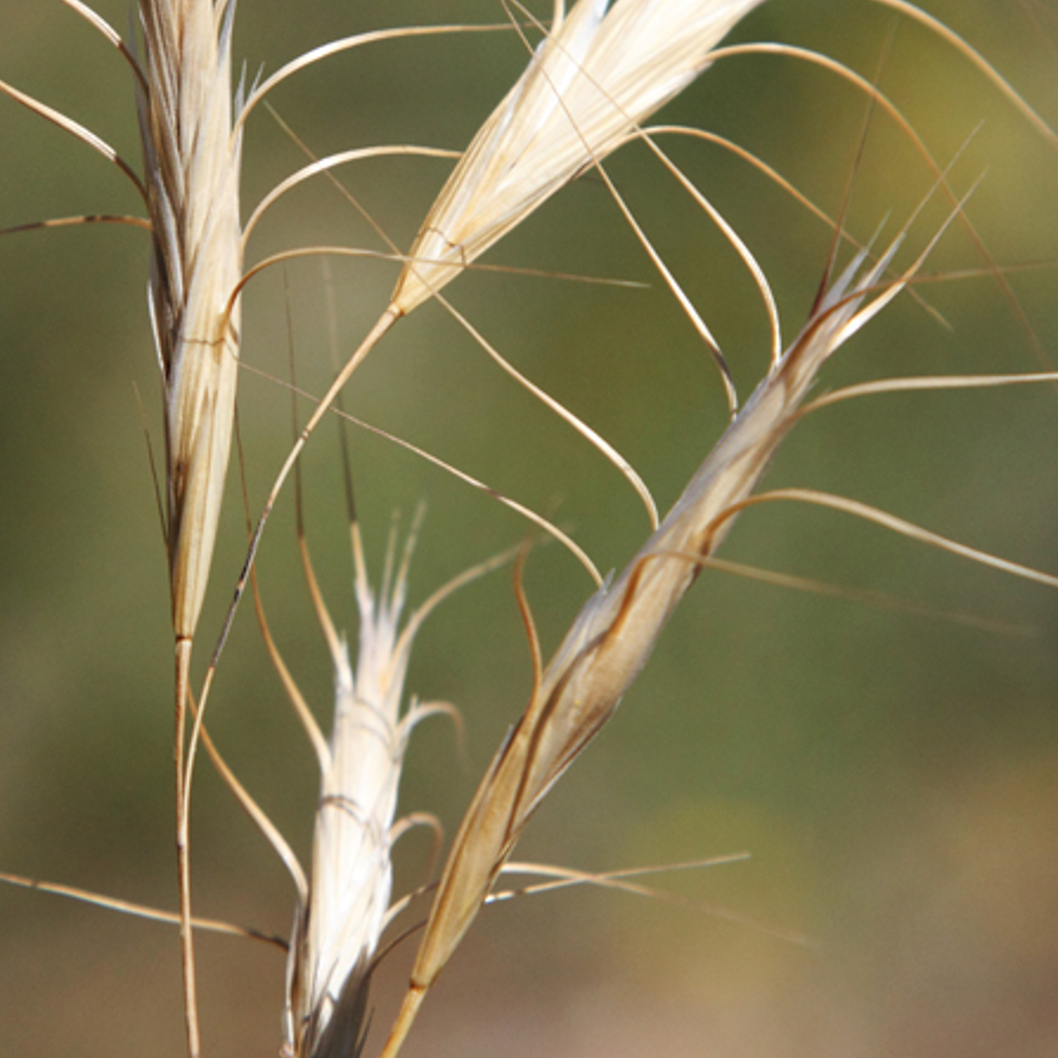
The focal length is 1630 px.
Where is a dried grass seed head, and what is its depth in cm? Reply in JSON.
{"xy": [633, 614], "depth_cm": 8.1}
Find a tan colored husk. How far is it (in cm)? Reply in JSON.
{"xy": [185, 183], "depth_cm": 8.5}
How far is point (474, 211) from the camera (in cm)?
8.6
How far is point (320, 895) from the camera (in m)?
0.094
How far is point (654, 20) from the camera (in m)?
0.087
